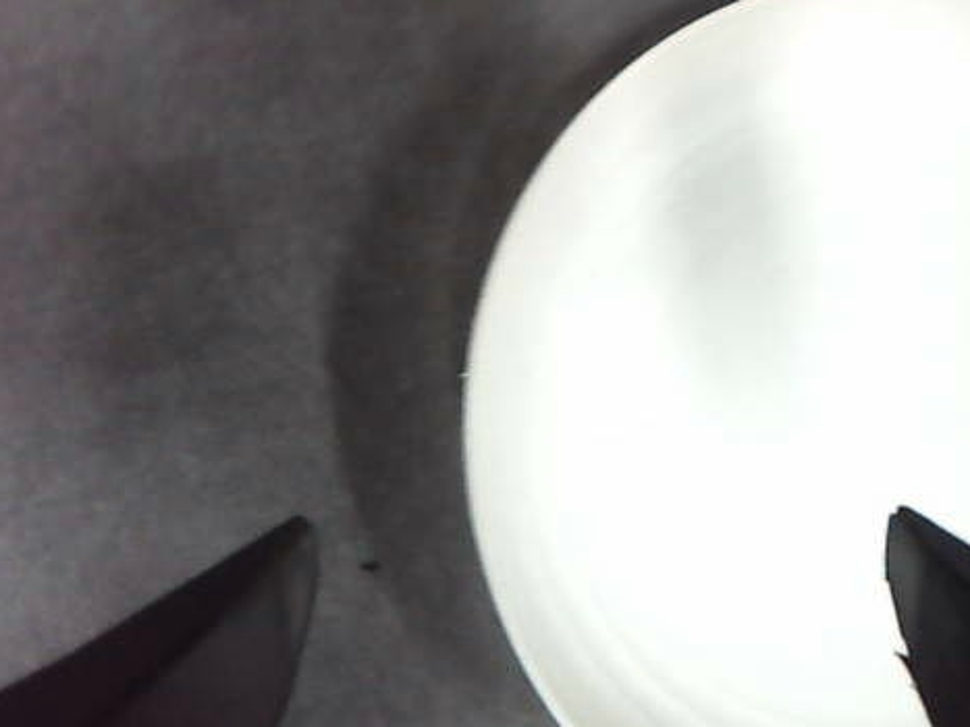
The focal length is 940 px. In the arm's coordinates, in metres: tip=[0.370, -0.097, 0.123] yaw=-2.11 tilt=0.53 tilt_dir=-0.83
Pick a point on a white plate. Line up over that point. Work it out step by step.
White plate: pixel (883, 244)
Where the gripper would land: (545, 504)
Error right in the picture ≈ 0.086 m
Error up in the picture ≈ 0.063 m
Picture right, in the arm's axes = (cos(yaw), sin(yaw)) = (cos(-2.11), sin(-2.11)) = (-0.513, -0.858)
Picture up, in the arm's axes = (-sin(yaw), cos(yaw)) = (0.858, -0.513)
Move = error right × picture right + error up × picture up = 0.086 × (-0.513, -0.858) + 0.063 × (0.858, -0.513) = (0.010, -0.106) m
Target = tip + move = (0.370, -0.097) + (0.010, -0.106) = (0.380, -0.203) m
Length of the move = √(0.010² + (-0.106)²) = 0.106 m
Lined up to begin with (within 0.02 m)? 0.106 ≥ 0.02, so no
